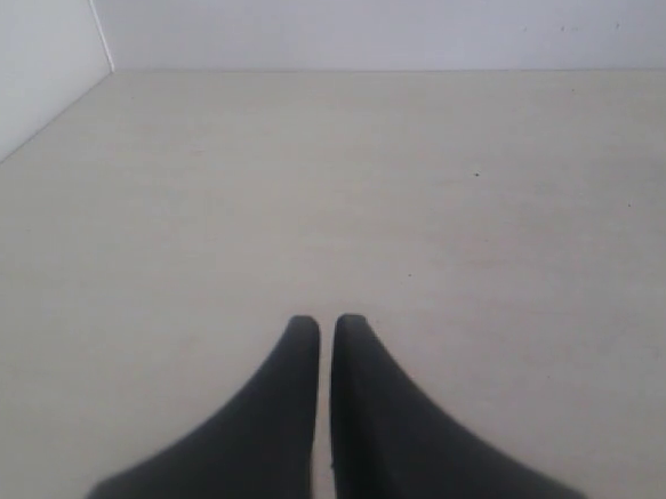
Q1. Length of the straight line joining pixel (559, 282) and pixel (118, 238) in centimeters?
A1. I get 32.8 centimeters.

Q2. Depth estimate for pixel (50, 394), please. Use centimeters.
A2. That's 33.1 centimeters.

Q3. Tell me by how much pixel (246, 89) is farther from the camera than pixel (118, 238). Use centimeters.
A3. I'd say 21.3 centimeters.

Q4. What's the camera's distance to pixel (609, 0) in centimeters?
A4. It's 56.8 centimeters away.

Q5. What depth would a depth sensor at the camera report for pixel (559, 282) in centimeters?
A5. I'd say 36.9 centimeters.

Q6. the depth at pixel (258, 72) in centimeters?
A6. 69.8 centimeters from the camera.

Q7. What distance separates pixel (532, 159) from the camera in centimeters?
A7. The depth is 48.8 centimeters.

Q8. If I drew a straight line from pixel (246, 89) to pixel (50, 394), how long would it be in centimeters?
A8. It comes to 43.2 centimeters.

